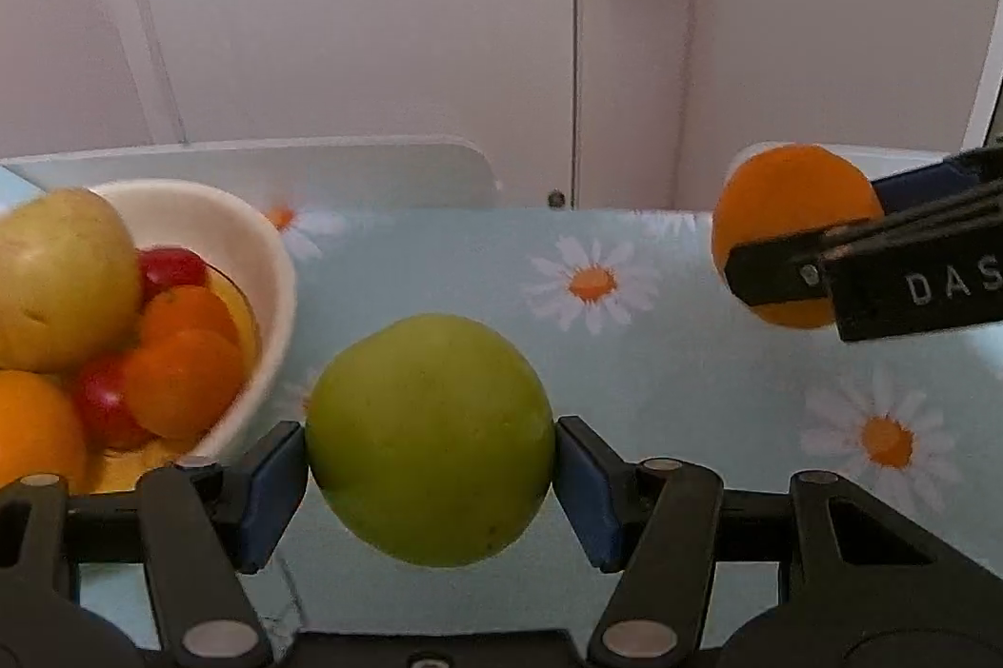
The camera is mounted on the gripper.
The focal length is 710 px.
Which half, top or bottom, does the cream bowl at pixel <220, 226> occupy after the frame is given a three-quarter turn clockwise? Bottom
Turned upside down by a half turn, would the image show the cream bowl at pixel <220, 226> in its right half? Yes
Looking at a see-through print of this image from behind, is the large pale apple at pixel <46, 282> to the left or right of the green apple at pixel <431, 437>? Right
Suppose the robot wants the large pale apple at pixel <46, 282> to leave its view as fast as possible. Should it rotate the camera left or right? Right
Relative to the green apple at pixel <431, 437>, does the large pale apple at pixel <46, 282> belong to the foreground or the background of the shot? The background
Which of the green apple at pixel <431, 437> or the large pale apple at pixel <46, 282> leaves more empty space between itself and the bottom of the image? The large pale apple
